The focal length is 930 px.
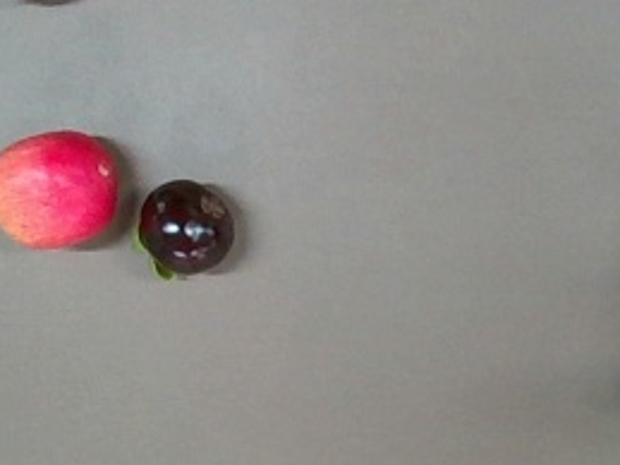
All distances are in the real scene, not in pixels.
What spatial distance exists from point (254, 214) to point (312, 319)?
81mm

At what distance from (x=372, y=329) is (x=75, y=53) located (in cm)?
27.1

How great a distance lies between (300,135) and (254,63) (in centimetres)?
5.6

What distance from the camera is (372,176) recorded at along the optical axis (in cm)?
62.1

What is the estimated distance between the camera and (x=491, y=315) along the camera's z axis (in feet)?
2.037

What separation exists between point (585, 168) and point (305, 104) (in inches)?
7.52

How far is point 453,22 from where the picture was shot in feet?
1.998

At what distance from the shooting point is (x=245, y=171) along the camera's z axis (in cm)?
62.9

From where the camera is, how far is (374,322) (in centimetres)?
62.9

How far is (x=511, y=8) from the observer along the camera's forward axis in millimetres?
605

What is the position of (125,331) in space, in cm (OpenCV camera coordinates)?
(-12.6, 6.9, 64.6)

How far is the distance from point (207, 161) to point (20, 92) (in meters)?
0.134

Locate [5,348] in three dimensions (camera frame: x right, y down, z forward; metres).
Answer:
(-0.209, 0.081, 0.656)

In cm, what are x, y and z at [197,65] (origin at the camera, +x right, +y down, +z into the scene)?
(-7.4, -11.0, 62.7)

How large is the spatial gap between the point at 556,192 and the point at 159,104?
272 millimetres

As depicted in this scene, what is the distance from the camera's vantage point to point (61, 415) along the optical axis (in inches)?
25.82

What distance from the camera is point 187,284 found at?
639 millimetres

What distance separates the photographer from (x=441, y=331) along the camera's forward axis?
2.050 feet
